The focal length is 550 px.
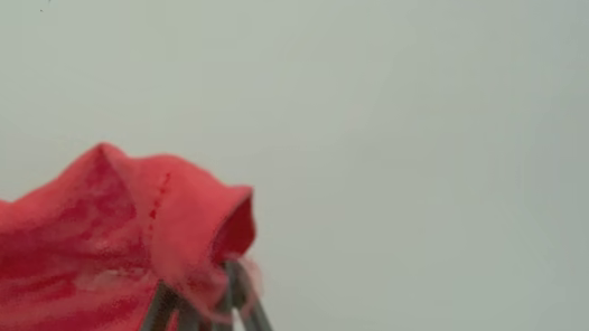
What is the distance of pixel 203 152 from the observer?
1.860ft

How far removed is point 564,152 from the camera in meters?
0.556

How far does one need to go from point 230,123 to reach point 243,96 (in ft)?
0.097

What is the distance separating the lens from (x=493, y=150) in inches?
22.03

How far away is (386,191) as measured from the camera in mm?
563

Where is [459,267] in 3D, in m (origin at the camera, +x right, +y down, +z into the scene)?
(0.159, 0.101, 0.562)

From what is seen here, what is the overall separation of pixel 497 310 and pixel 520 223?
87 millimetres

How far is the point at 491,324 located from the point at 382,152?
201mm

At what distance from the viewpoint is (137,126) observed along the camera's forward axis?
22.46 inches

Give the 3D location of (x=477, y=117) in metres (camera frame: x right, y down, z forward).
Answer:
(0.168, -0.042, 0.560)

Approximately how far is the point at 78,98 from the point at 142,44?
8.9 cm

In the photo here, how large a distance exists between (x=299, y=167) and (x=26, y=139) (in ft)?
0.976

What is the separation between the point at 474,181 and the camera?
1.838ft

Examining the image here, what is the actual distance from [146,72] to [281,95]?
142mm

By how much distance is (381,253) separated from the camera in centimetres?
56.5

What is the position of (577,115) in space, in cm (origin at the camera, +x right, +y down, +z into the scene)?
(25.3, -4.2, 55.7)

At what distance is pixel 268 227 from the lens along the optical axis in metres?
0.565

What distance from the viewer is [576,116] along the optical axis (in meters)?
0.557
